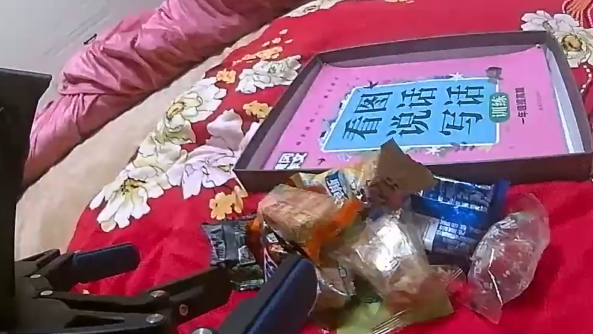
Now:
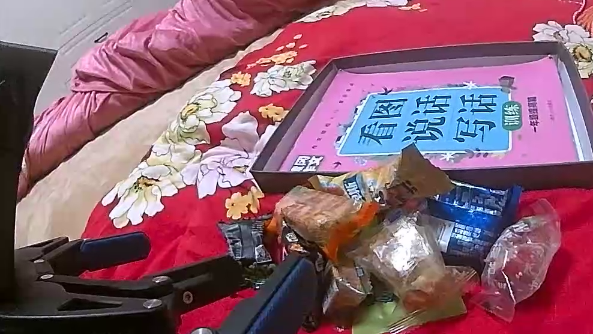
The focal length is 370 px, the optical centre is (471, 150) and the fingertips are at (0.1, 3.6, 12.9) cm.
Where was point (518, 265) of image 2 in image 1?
[505, 263]
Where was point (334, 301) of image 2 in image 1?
[318, 303]
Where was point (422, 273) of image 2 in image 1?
[406, 273]
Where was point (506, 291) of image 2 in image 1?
[492, 291]
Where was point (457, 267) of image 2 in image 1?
[442, 265]
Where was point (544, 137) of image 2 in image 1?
[532, 128]
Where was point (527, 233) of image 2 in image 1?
[515, 230]
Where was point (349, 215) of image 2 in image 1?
[329, 214]
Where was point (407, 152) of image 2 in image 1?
[387, 148]
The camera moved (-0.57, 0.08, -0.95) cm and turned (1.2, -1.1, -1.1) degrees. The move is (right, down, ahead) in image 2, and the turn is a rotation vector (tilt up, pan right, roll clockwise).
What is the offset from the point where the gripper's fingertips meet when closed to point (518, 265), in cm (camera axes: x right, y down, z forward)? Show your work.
Same point in image 1: (505, 263)
Lens distortion: small
With the camera's turn undone = (505, 263) rotated by (-1.2, 1.1, 1.1) degrees = (510, 272)
Parallax in x = 510 - 518 = -8 px, too small to triangulate
Depth ≈ 20.2 cm
Right of the camera ≈ 2.7 cm
Down from the camera ≈ 6.5 cm
From the fingertips = (right, down, depth) - fingertips = (2.7, 6.5, 20.2) - (0.1, 3.6, 12.9) = (2.6, 2.9, 7.3) cm
Between the fingers? no
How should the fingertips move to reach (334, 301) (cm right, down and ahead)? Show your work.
Same point in image 1: (318, 303)
Lens distortion: too large to triangulate
Depth ≈ 20.9 cm
Right of the camera ≈ -8.7 cm
Down from the camera ≈ 9.6 cm
From the fingertips = (right, down, depth) - fingertips = (-8.7, 9.6, 20.9) - (0.1, 3.6, 12.9) = (-8.8, 6.0, 8.0) cm
Between the fingers? no
